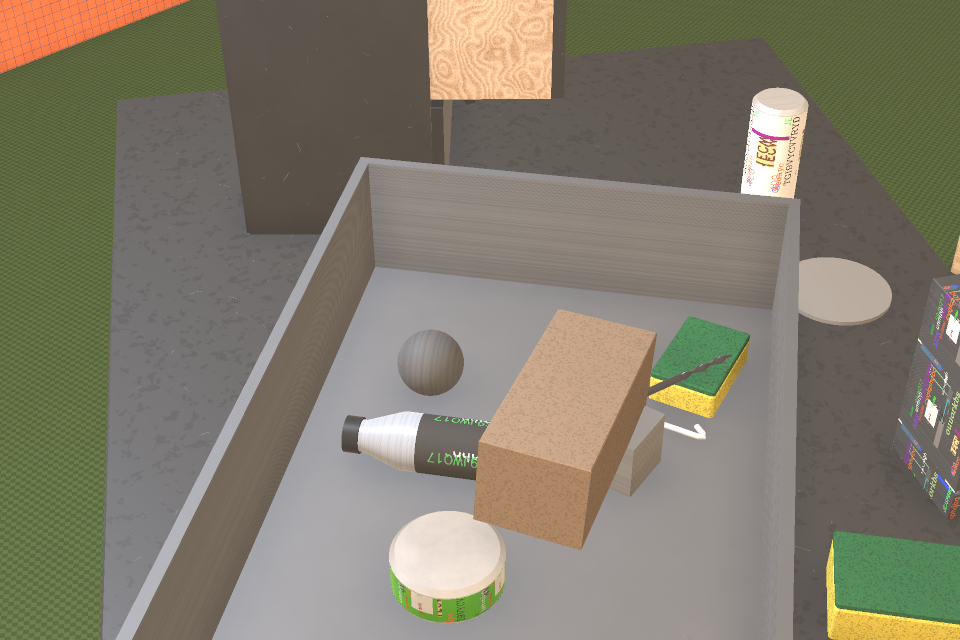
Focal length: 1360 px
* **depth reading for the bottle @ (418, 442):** 42.0 inches
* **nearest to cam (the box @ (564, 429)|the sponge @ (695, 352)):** the box
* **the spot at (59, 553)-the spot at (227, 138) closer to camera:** the spot at (227, 138)
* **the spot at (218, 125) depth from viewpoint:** 61.0 inches
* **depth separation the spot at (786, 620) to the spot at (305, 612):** 6.2 inches
